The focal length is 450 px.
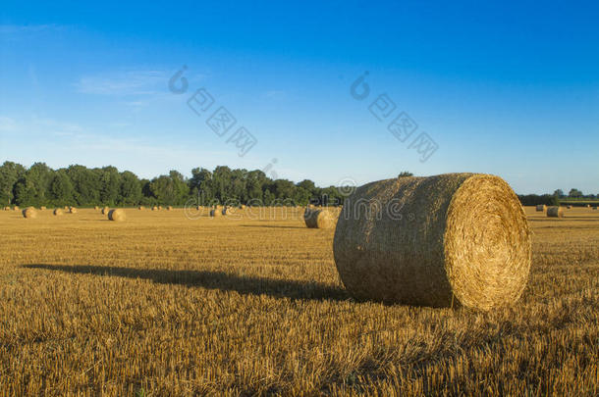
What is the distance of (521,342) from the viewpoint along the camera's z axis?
15.1 feet

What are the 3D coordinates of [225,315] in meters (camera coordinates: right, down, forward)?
(-0.99, 1.57, 6.05)

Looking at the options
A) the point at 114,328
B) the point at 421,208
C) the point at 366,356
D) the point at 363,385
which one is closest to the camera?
the point at 363,385

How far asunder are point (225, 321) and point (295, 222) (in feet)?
90.0

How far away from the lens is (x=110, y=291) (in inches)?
297

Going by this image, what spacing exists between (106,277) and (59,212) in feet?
145

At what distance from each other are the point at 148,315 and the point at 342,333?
2693 millimetres

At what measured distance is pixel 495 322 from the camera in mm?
5590

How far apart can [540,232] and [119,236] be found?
64.5 ft

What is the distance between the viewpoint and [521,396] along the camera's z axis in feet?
11.2

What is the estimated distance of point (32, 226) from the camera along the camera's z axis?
89.7 feet

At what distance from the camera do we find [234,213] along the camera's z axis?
50.3 metres

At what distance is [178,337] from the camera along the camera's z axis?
16.3ft

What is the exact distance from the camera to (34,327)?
5.43 metres

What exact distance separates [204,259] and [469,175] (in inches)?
317

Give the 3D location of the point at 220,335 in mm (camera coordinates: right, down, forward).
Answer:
(-875, 1522, 5000)

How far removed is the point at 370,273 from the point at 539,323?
228cm

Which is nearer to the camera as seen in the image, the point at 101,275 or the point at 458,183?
the point at 458,183

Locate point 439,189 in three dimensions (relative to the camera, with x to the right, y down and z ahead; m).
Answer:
(2.04, -0.13, 6.57)

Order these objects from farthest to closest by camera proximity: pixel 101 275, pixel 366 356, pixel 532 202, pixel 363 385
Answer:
pixel 532 202 > pixel 101 275 > pixel 366 356 > pixel 363 385

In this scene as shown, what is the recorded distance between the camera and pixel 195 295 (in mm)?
7230

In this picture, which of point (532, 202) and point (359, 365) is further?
point (532, 202)
